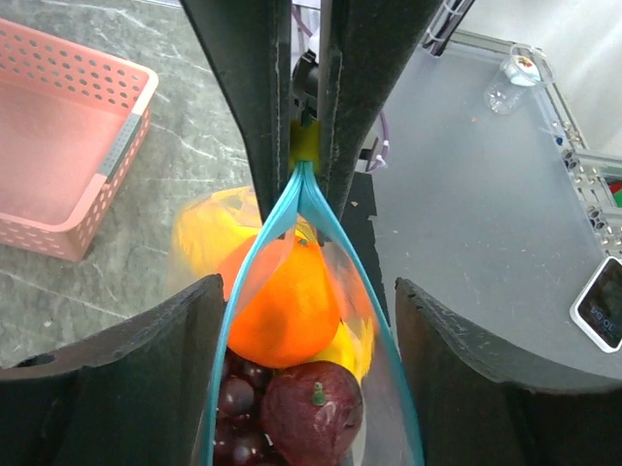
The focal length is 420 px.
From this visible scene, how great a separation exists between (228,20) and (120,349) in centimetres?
6.4

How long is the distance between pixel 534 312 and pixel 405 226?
203 millimetres

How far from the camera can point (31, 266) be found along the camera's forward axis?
407 millimetres

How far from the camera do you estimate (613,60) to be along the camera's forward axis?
1.133m

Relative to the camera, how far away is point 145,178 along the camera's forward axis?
483mm

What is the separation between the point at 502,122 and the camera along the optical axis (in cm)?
72.1

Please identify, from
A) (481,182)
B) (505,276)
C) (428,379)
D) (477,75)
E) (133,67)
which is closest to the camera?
(428,379)

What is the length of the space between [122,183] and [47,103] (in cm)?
13.8

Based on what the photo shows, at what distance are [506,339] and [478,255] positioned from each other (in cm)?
11.4

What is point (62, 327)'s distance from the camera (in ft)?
1.276

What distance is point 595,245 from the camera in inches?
25.01

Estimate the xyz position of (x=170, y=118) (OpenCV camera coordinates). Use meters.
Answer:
(-0.176, -0.143, 0.532)

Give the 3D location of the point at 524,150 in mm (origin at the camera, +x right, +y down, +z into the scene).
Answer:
(364, -140, 700)

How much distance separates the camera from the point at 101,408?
0.069 m

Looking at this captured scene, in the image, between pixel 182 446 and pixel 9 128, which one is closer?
pixel 182 446

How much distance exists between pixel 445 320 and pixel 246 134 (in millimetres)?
63

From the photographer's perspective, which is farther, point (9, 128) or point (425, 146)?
point (425, 146)

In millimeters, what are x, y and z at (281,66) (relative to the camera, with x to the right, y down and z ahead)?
(-5, -29, 74)

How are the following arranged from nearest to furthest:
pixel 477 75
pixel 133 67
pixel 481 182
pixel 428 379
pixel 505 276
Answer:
1. pixel 428 379
2. pixel 133 67
3. pixel 505 276
4. pixel 481 182
5. pixel 477 75

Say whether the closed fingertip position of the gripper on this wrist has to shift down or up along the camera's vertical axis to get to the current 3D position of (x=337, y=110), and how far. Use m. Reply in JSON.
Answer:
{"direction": "up", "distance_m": 0.042}

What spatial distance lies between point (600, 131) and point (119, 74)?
1.573m

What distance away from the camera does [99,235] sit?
0.439m

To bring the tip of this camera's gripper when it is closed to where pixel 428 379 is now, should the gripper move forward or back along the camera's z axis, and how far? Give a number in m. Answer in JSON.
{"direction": "back", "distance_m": 0.050}

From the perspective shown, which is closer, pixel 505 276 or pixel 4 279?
pixel 4 279

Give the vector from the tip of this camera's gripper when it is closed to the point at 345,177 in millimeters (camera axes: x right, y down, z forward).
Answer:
(9, -31, -52)

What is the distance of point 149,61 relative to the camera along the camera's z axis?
0.568 metres

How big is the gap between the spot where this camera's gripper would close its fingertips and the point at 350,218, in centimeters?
38.4
